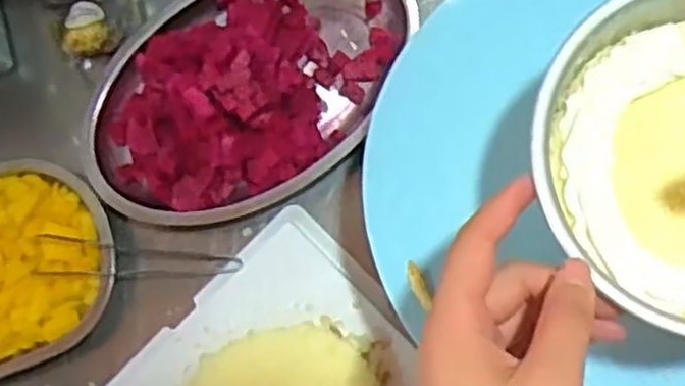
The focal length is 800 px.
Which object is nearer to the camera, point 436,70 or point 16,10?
point 436,70

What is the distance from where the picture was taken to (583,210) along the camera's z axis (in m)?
0.373

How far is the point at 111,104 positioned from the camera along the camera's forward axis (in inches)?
24.43

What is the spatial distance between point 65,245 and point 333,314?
20.8 centimetres

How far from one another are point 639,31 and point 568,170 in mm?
82

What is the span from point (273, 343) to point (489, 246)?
0.853ft

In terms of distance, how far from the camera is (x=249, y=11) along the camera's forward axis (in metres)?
0.584

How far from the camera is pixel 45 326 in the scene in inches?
23.47

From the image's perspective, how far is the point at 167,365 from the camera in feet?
1.910

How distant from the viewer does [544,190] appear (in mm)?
350

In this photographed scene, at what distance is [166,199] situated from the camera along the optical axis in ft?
1.942

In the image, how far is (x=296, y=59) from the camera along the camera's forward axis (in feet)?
1.968

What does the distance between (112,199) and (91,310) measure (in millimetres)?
83

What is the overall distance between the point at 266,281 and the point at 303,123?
0.118 m

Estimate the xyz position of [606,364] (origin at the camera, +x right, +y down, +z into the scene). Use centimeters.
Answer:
(14.4, 9.3, 42.4)

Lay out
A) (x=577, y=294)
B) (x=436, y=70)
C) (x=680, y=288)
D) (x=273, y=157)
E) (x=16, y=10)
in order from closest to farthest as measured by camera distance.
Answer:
(x=577, y=294) < (x=680, y=288) < (x=436, y=70) < (x=273, y=157) < (x=16, y=10)

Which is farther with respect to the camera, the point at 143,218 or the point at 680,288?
the point at 143,218

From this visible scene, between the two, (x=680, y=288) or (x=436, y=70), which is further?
(x=436, y=70)

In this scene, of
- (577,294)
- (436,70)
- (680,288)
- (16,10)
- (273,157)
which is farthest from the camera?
(16,10)

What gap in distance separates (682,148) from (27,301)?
0.467m

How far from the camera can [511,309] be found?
34.6cm

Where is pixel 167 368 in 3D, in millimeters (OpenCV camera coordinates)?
(-125, 126, 581)

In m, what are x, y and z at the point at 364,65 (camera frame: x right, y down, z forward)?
(0.017, -0.096, 0.612)
